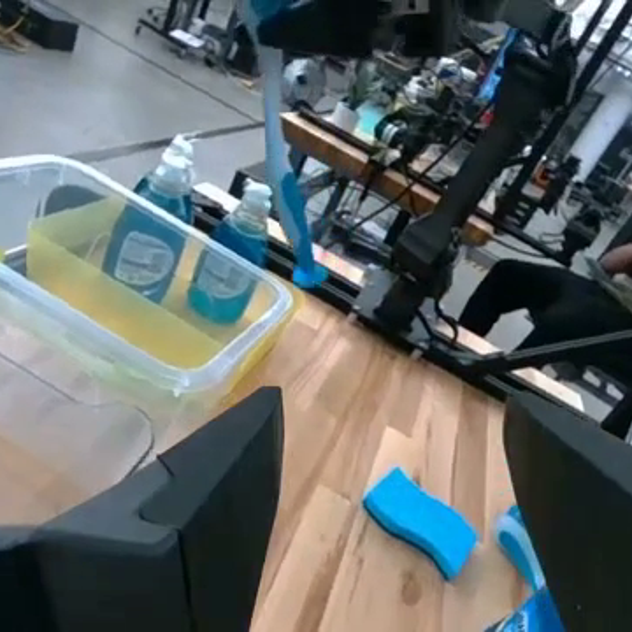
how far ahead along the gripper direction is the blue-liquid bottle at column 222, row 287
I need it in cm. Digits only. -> 39.4
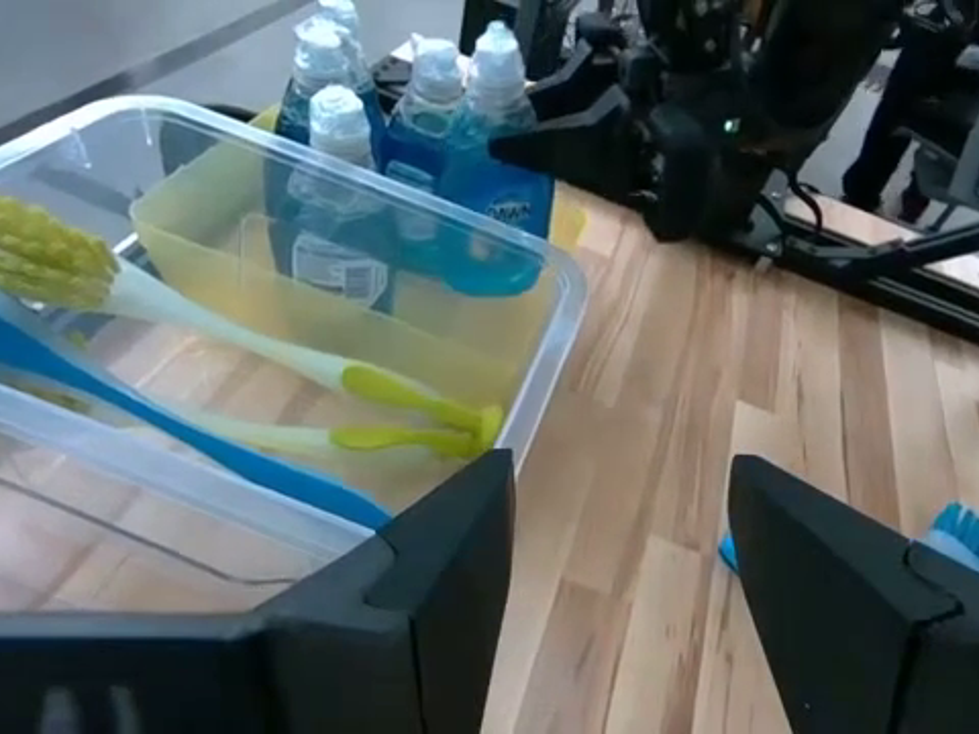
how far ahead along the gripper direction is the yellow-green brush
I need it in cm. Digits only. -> 14.5
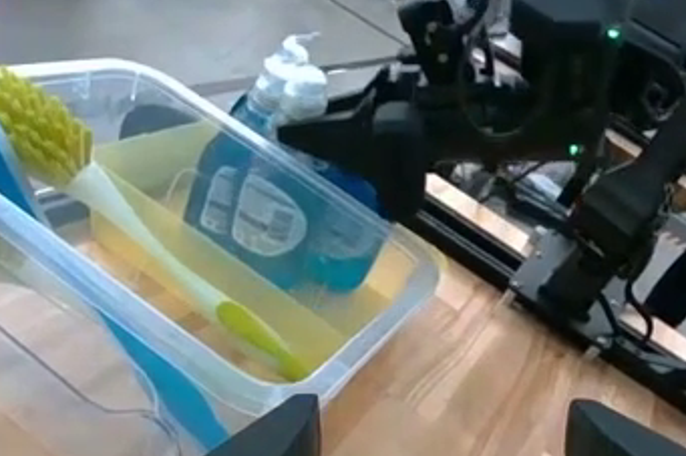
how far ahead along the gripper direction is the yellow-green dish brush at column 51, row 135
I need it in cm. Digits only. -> 23.3
